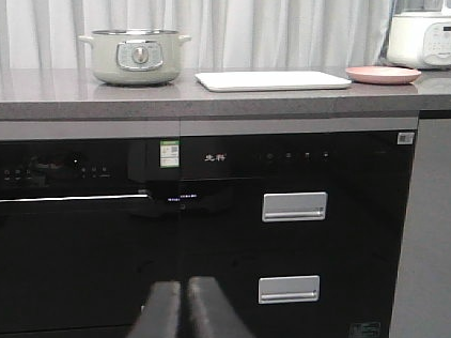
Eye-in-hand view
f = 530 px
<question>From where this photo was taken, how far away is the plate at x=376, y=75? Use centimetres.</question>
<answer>139.6 centimetres</answer>
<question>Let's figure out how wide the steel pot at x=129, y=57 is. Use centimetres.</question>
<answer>13.5 centimetres</answer>
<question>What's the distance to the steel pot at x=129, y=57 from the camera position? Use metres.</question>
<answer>1.326 metres</answer>
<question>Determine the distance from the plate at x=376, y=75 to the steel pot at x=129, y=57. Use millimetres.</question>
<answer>646 millimetres</answer>
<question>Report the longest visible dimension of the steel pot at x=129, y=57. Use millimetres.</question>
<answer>229 millimetres</answer>
